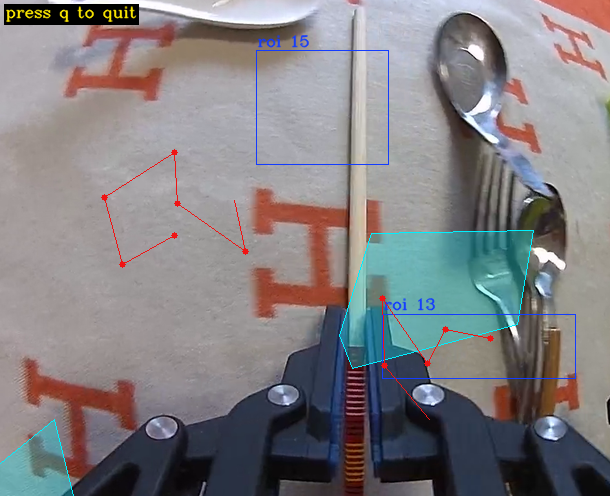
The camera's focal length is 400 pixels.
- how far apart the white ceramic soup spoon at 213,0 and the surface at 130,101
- approx. 0.06 m
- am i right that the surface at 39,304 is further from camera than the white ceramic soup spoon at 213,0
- no
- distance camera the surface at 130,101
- approx. 0.14 m
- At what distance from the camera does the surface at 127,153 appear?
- approx. 0.14 m
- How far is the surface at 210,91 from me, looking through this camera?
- approx. 0.15 m
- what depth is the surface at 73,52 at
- approx. 0.14 m
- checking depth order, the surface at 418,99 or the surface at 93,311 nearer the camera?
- the surface at 93,311
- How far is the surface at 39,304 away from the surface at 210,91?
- approx. 0.10 m
